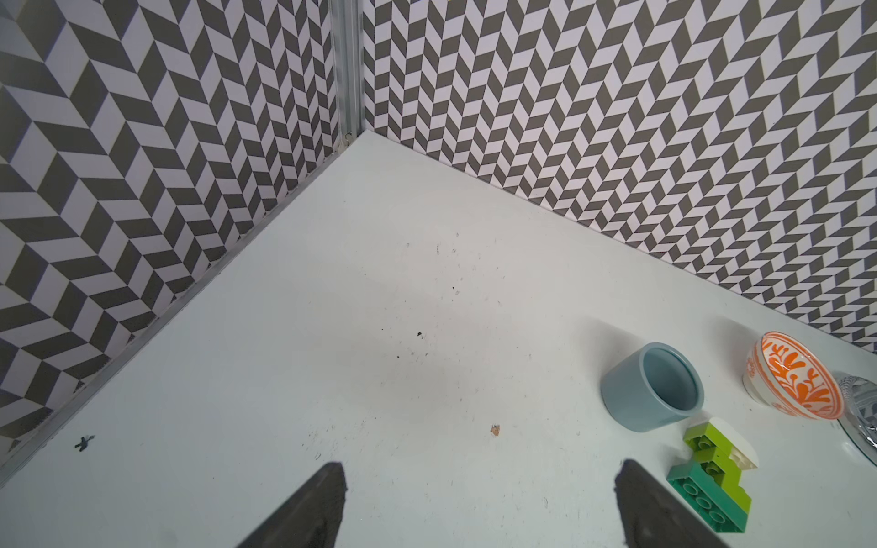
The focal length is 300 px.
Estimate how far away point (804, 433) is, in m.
0.426
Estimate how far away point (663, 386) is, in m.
0.354
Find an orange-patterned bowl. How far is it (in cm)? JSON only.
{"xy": [774, 389], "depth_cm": 38.6}
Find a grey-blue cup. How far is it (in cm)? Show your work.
Position in the image: (650, 389)
Edges: (613, 417), (691, 365)
Apparent size = sqrt((691 - 613)^2 + (417 - 365)^2) = 94 px
Physical size: about 10.1 cm
Depth = focal length * physical size / apparent size = 300 * 10.1 / 94 = 32.2 cm
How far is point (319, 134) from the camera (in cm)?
48.5
